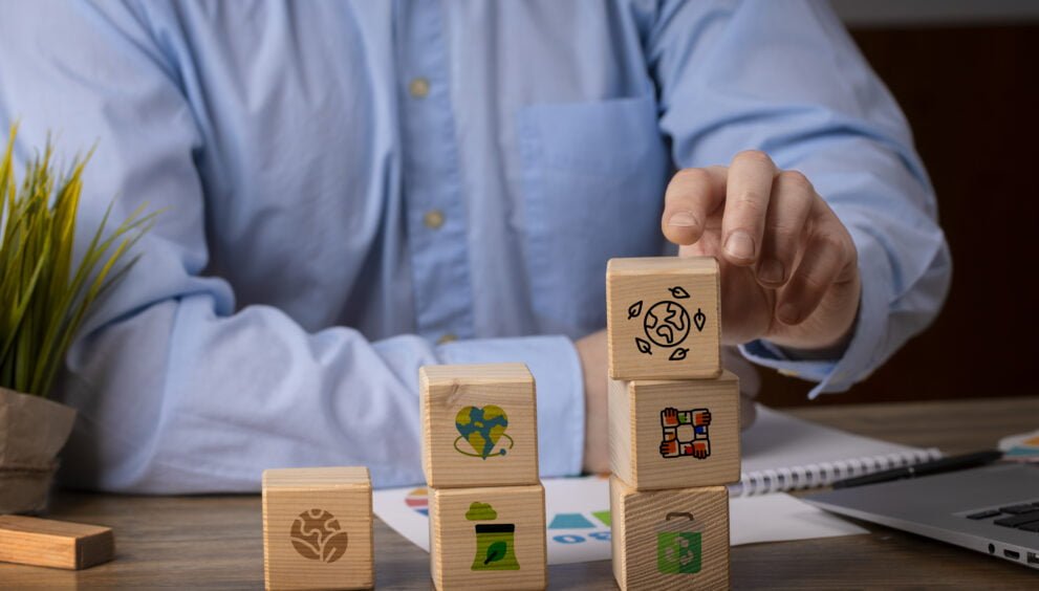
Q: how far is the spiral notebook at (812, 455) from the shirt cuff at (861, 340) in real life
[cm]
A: About 6.3 centimeters.
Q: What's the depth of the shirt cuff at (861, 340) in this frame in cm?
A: About 90.0 centimeters.
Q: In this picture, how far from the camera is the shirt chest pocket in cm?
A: About 107.3 centimeters.
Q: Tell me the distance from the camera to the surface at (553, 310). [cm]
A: About 109.3 centimeters.
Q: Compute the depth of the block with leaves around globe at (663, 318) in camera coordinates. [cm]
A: About 66.2 centimeters.
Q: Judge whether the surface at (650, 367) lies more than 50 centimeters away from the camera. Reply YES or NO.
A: YES.
